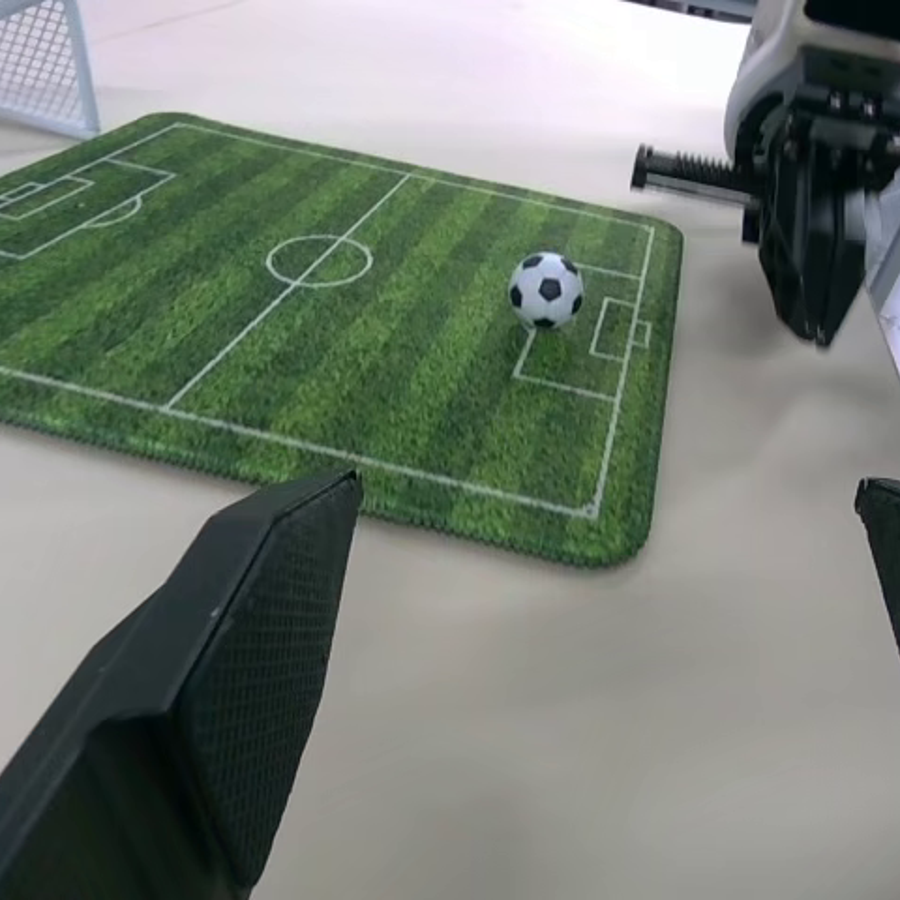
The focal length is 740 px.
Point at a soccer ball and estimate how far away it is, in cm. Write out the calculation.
Pixel: (546, 289)
Edge pixels: (519, 263), (572, 316)
Size in the image = √((572 - 519)² + (316 - 263)²) = 75 px
Physical size ≈ 2.2 cm
Distance = focal length × physical size / size in the image = 740 × 2.2 / 75 = 21.7 cm
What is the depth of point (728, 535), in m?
0.167
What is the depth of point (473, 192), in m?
0.302
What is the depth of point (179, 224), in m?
0.246
